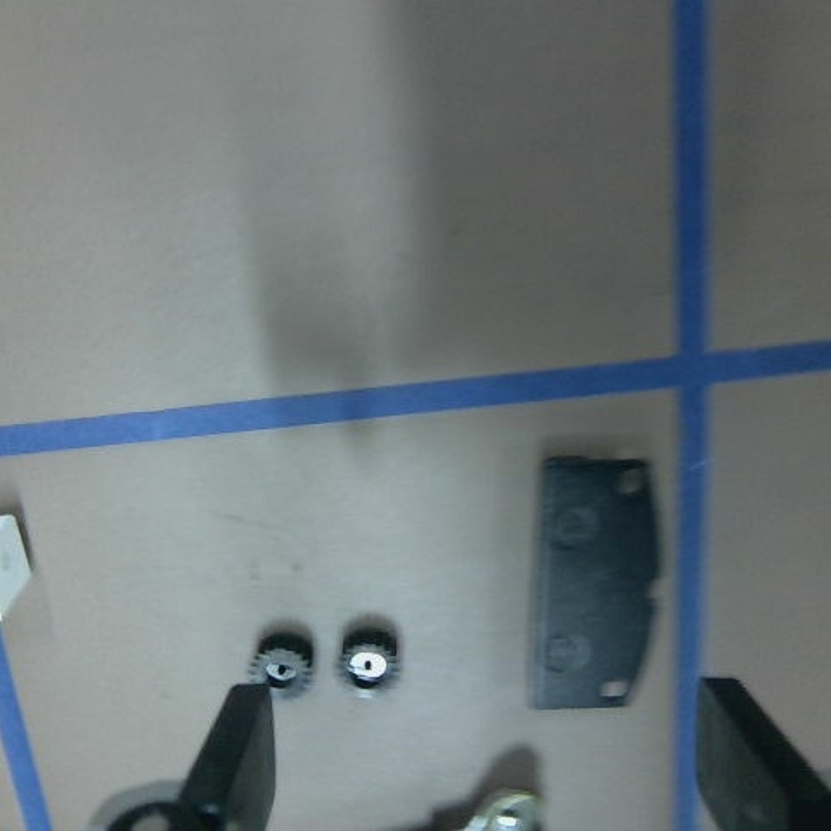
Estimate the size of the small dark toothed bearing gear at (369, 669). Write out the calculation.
Physical span: about 2.3 cm
Endpoints: (369, 629), (369, 696)
Span in pixels = 696 - 629 = 67 px
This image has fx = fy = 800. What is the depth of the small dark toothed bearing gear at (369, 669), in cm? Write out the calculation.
Distance from the camera = focal length * physical span / span in pixels = 800 * 2.3 / 67 = 27.5 cm
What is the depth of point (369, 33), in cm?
22.5
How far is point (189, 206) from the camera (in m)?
0.237
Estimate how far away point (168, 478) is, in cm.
26.0
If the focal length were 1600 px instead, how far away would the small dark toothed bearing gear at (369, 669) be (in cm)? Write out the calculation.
Distance from the camera = focal length * physical span / span in pixels = 1600 * 2.3 / 67 = 54.9 cm
